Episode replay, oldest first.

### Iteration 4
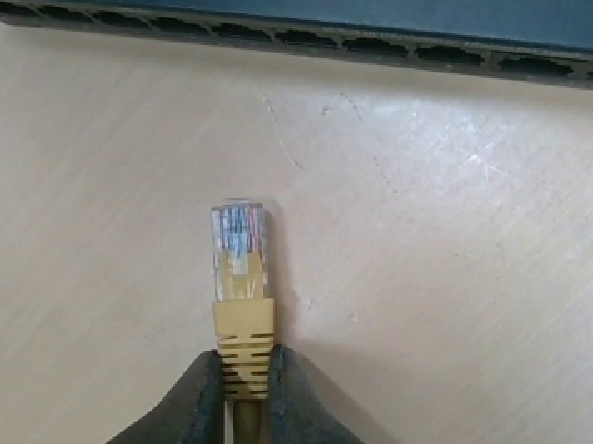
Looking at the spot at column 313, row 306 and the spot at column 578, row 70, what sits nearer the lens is the spot at column 578, row 70.
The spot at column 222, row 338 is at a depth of 14.0 cm.
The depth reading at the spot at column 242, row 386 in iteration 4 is 13.9 cm.

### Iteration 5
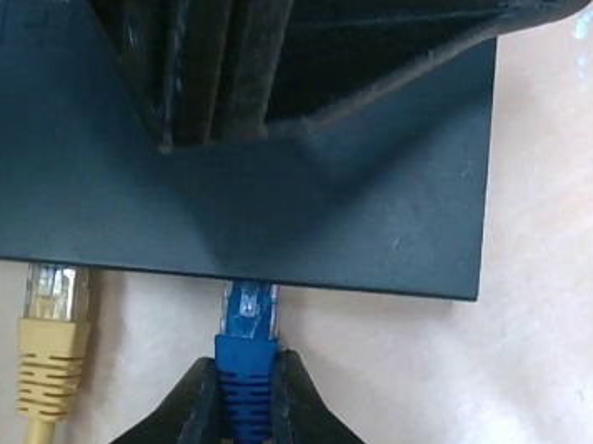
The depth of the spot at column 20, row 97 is 13.7 cm.
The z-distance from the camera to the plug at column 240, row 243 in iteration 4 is 14.3 cm.
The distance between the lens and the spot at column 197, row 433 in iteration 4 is 9.4 cm.
